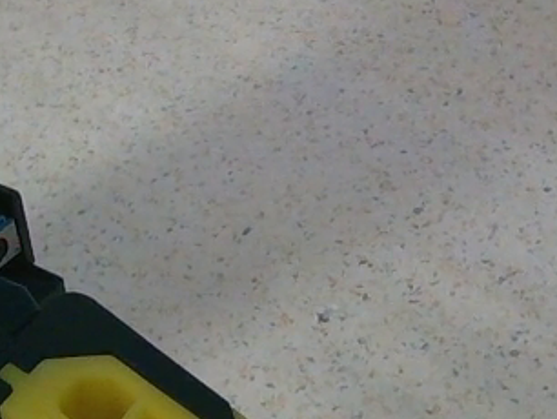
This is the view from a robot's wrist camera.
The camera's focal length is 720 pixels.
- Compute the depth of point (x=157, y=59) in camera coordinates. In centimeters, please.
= 46
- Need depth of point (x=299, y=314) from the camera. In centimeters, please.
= 33
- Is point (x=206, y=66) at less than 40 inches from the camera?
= yes
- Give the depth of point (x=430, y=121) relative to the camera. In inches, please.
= 15
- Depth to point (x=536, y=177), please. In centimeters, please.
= 35
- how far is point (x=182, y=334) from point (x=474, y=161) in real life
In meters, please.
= 0.17
